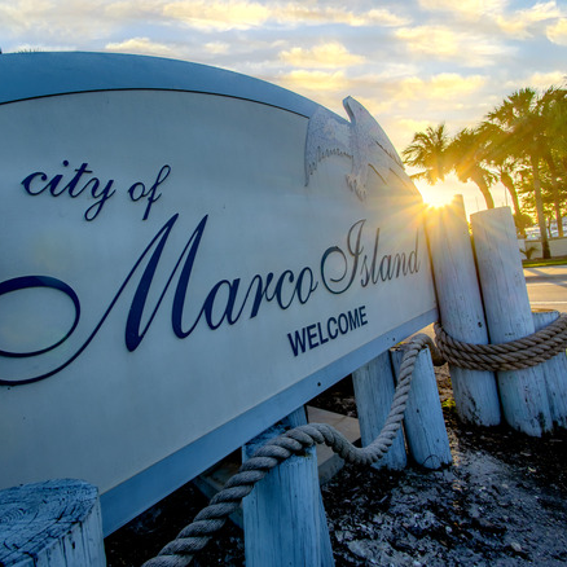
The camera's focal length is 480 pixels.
Quick one: depth of the sign frame at (127,78)? Reply in plain English.
The sign frame at (127,78) sits about 1.99 meters away.
